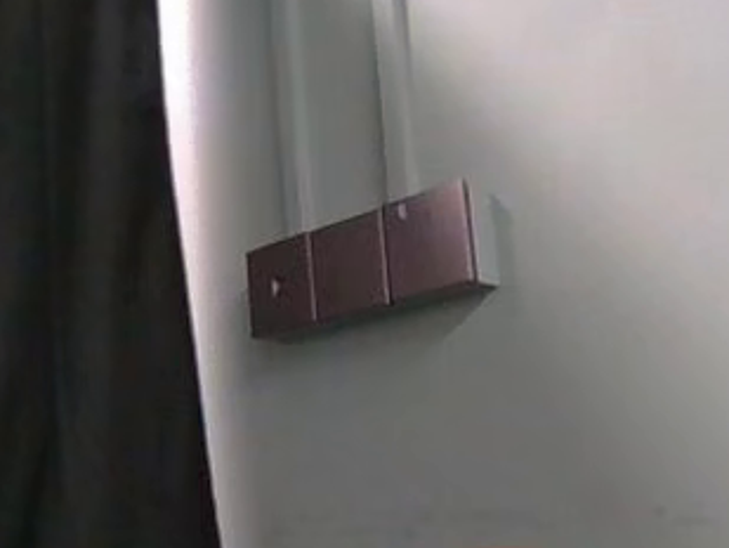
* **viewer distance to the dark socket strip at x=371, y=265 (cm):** 81.2
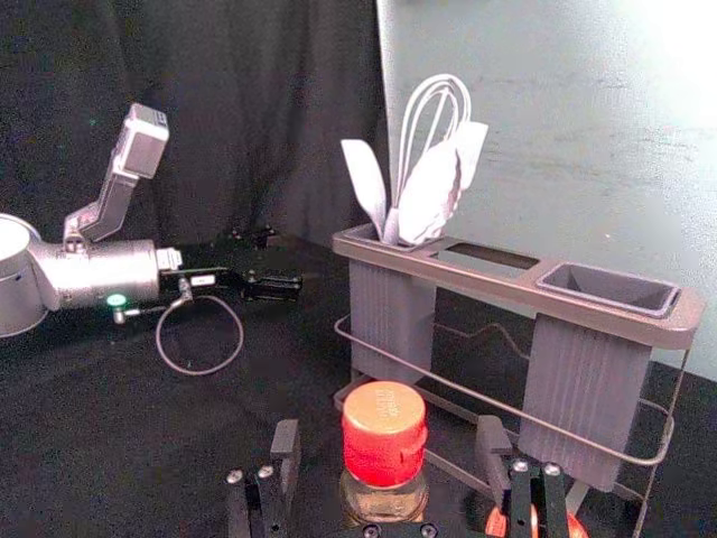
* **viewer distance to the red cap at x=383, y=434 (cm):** 14.6
